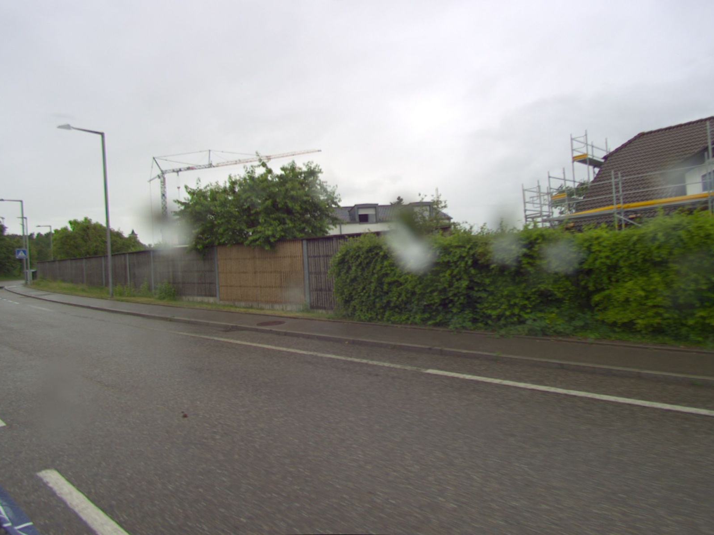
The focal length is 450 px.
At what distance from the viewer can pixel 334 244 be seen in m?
14.8

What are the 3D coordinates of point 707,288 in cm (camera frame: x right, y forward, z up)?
(577, 757, -34)

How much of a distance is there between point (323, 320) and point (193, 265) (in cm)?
964

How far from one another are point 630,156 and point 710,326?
16305mm

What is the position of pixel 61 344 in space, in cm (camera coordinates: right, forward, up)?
(-664, 975, -169)

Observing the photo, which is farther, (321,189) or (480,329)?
(321,189)

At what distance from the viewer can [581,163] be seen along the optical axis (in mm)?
22148

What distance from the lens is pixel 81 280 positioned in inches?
1247

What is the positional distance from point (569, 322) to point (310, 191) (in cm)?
1336

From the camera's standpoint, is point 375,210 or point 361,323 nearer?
point 361,323

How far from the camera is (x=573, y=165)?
21.7 metres

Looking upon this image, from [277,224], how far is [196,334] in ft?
20.6

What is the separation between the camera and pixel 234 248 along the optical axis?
58.1ft

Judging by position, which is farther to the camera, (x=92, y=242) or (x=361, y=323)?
(x=92, y=242)

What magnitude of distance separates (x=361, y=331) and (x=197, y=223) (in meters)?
10.6

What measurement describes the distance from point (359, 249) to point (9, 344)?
8.36 meters

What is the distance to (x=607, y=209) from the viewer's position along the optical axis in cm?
1847

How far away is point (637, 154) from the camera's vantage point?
20.9 meters

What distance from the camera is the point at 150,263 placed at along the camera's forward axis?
70.4ft

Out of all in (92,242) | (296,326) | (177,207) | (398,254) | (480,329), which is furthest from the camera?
(92,242)

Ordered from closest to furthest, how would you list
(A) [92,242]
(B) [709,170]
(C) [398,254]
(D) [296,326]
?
(C) [398,254], (D) [296,326], (B) [709,170], (A) [92,242]

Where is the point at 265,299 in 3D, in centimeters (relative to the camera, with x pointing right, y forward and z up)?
(-348, 1677, -118)

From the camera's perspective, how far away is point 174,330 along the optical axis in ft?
40.2
